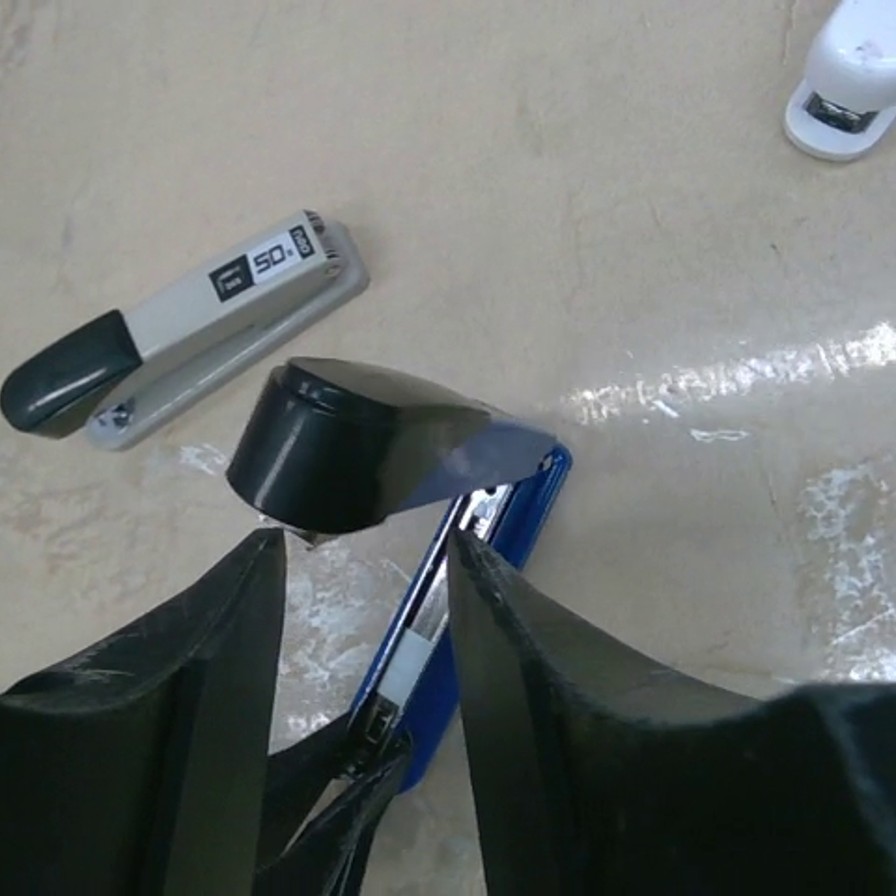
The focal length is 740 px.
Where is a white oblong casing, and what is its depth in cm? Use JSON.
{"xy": [874, 51], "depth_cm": 18.9}
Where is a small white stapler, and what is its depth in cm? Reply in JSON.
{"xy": [131, 368], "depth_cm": 27.8}
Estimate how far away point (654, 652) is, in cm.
25.6
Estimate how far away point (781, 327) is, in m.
0.24
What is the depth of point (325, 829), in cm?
22.2
